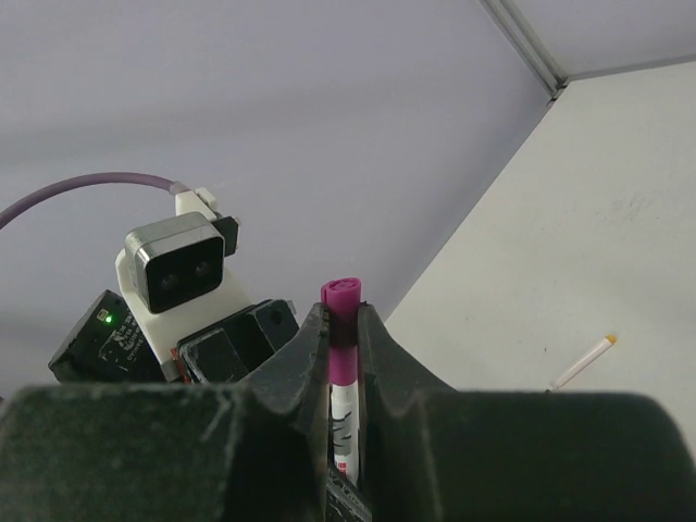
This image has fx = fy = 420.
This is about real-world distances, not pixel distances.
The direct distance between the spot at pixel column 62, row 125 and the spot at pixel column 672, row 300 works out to 757 mm.
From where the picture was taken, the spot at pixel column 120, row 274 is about 212 mm away.
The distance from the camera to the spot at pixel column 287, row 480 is 60 mm.
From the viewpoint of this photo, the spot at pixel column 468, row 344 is 561 mm away.
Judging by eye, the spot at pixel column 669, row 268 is 418 mm from the camera.
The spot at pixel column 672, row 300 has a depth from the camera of 399 mm.
